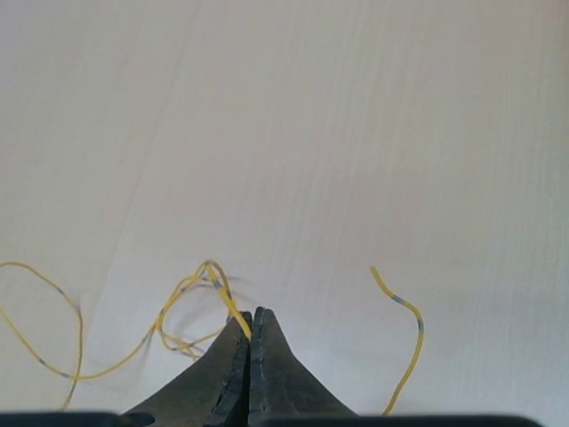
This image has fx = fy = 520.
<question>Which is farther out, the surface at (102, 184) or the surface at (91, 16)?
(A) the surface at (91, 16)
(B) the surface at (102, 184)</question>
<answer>(A) the surface at (91, 16)</answer>
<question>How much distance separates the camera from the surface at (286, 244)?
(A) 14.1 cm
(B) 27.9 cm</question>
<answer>(B) 27.9 cm</answer>
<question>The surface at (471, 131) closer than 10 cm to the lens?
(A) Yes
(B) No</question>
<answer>(B) No</answer>
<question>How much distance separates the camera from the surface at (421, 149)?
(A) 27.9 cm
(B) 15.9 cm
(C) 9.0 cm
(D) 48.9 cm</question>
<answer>(A) 27.9 cm</answer>
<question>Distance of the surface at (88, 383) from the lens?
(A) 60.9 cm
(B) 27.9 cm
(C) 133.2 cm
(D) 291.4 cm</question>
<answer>(B) 27.9 cm</answer>
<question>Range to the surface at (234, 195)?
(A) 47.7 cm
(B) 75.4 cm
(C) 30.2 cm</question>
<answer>(C) 30.2 cm</answer>
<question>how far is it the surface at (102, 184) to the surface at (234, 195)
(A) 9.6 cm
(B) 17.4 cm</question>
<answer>(A) 9.6 cm</answer>
